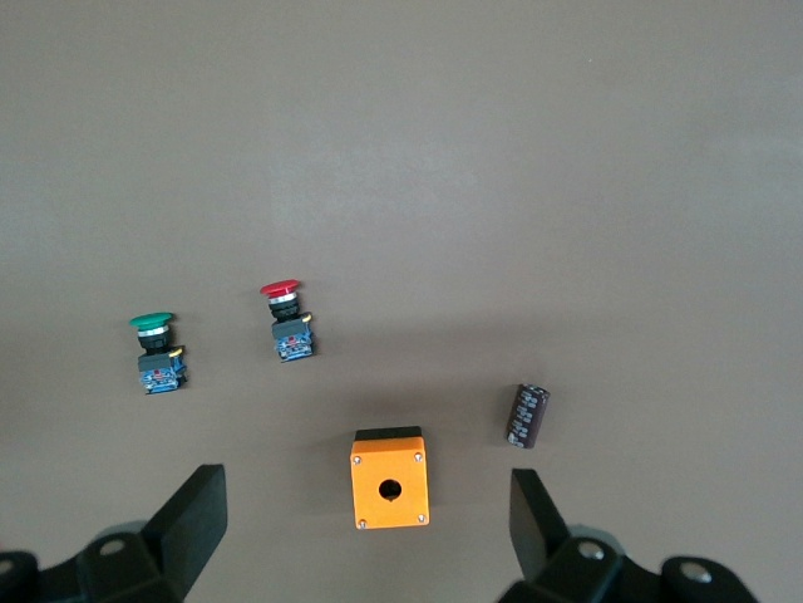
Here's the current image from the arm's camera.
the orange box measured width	7.2 cm
